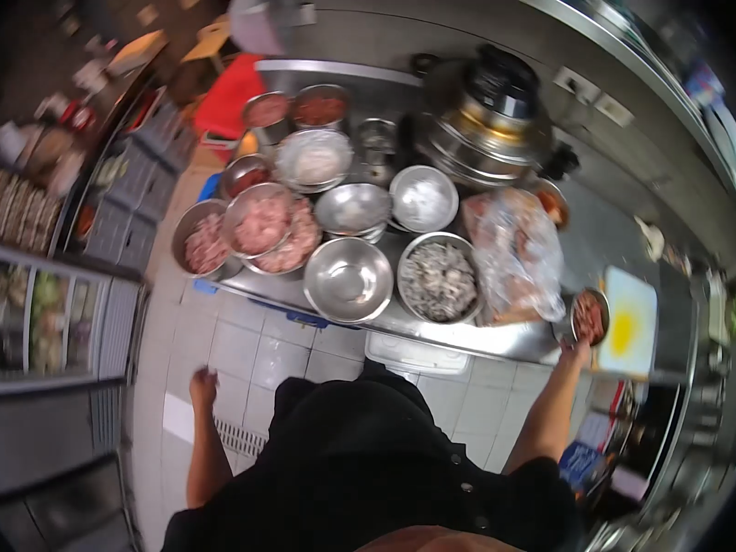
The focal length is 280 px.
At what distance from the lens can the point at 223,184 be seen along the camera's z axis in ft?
2.302

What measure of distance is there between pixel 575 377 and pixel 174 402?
2082 millimetres

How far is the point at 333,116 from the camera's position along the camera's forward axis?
0.742 m

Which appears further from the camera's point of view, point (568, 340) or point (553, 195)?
point (553, 195)

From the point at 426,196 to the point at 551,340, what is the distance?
54.7cm

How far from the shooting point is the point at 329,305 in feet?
1.864

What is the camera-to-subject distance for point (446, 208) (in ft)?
2.080

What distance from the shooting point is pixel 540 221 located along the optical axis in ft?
1.731

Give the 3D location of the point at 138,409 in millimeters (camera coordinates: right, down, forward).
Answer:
(-1631, 960, 1349)

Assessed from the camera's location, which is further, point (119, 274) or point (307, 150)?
point (119, 274)

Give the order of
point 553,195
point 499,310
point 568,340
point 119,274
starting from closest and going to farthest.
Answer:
point 499,310 < point 568,340 < point 553,195 < point 119,274

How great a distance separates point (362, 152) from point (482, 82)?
1.508 ft

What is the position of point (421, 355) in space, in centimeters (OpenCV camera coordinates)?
(22.4, 32.8, 113.0)

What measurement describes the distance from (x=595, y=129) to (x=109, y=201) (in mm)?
2318

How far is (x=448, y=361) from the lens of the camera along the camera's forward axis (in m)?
1.147

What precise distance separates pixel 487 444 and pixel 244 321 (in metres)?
1.770

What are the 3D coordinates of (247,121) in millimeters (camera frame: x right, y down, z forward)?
(-363, -478, 716)

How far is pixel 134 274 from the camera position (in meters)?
1.412

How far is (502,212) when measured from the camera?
52.3cm

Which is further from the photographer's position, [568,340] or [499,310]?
[568,340]

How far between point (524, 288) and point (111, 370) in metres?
2.181

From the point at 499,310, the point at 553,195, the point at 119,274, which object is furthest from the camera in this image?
the point at 119,274

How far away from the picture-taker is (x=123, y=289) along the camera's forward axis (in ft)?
4.228
